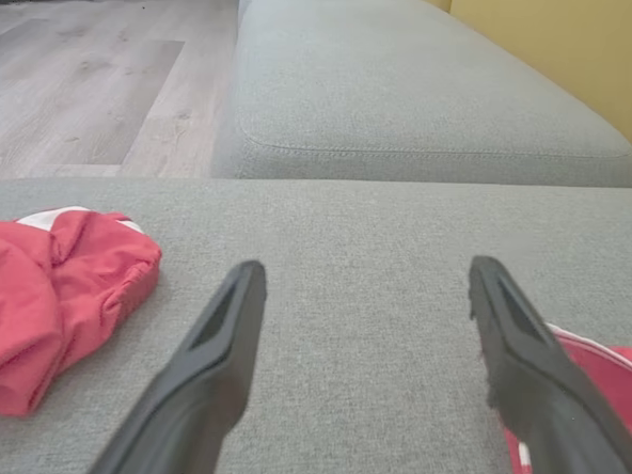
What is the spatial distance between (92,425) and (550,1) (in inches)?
42.10

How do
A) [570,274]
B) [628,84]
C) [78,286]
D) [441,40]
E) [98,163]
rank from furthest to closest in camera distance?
[98,163] → [441,40] → [628,84] → [570,274] → [78,286]

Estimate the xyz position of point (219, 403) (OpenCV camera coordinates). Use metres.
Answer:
(-0.014, 0.025, 0.080)

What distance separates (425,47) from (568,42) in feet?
0.892

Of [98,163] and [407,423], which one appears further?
[98,163]

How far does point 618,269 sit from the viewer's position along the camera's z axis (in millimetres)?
330

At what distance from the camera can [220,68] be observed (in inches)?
78.49

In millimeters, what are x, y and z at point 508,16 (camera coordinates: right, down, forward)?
(441, -504, 1141)

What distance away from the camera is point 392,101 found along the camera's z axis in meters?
0.674

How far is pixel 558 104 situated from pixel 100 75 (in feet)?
5.287

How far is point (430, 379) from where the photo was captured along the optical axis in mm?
251

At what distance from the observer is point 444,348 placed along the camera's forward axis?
26.7cm

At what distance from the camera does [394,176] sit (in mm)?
612

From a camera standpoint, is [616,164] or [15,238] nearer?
[15,238]

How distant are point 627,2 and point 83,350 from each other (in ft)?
2.889

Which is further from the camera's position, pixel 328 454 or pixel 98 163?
pixel 98 163

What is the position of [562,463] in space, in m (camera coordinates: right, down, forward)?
(0.032, 0.030, 0.065)

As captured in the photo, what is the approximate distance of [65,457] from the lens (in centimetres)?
21.9

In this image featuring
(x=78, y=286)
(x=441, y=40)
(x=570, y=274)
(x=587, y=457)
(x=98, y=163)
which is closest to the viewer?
(x=587, y=457)

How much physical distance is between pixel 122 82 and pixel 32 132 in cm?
46.5

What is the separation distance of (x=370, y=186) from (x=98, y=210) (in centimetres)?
21.4

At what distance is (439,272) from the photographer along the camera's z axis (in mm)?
323

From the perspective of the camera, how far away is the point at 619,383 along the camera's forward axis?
0.685 feet
